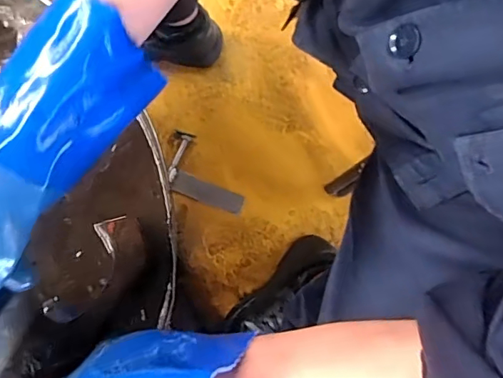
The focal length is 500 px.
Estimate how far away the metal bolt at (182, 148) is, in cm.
84.0
